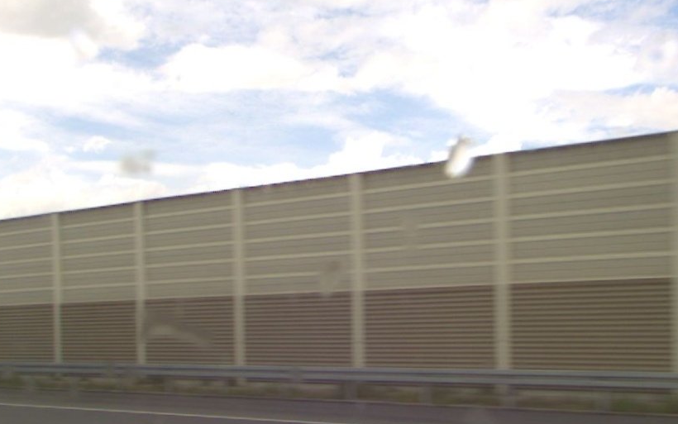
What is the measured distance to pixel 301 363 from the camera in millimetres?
22132

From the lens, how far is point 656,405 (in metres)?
15.9

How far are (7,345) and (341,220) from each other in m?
14.6

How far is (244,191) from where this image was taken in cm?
2386

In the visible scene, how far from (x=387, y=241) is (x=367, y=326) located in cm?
219

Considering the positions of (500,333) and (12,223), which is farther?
(12,223)

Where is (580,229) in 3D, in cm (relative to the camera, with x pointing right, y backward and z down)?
(551, -1865, 40)

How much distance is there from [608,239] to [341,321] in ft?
23.4

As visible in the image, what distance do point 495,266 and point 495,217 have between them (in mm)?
1129

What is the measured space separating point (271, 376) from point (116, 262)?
8603 millimetres

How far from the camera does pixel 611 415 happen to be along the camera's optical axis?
15.8m

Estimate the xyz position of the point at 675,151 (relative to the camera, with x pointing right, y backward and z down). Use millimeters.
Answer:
(7208, -17748, -1209)

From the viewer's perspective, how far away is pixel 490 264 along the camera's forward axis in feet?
64.6

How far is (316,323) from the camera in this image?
72.1 feet

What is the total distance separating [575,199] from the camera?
740 inches

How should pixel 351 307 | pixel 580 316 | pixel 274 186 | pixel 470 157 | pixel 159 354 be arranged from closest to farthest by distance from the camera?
pixel 580 316, pixel 470 157, pixel 351 307, pixel 274 186, pixel 159 354

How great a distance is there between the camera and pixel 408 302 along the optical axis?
20.6 meters

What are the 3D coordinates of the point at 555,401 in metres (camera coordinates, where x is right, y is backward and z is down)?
(4.78, -17.63, 4.01)

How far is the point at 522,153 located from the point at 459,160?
1.58 m

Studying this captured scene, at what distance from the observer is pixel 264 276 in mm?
23298

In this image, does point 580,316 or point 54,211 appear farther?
point 54,211

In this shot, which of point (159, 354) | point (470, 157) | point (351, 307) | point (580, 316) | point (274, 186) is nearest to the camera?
point (580, 316)

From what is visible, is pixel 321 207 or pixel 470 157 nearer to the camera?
pixel 470 157
